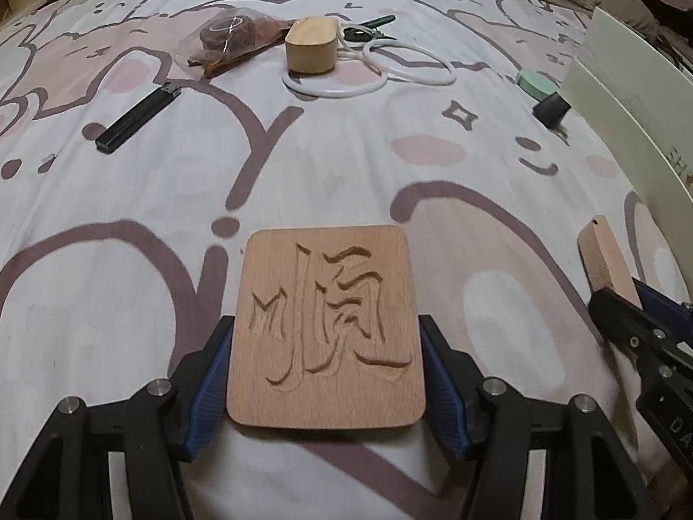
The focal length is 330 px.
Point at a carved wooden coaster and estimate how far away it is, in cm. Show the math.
Location: (325, 343)
Endpoints: (234, 331), (418, 325)
Apparent size = √((418 − 234)² + (331 − 325)²) = 184 px
Actual size ≈ 6.0 cm
Distance = focal length × actual size ÷ apparent size = 330 × 6.0 ÷ 184 = 10.8 cm
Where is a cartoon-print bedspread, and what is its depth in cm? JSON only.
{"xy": [57, 268], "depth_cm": 12.4}
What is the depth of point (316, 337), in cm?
10.1
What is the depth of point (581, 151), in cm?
20.3
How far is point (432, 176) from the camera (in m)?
0.170
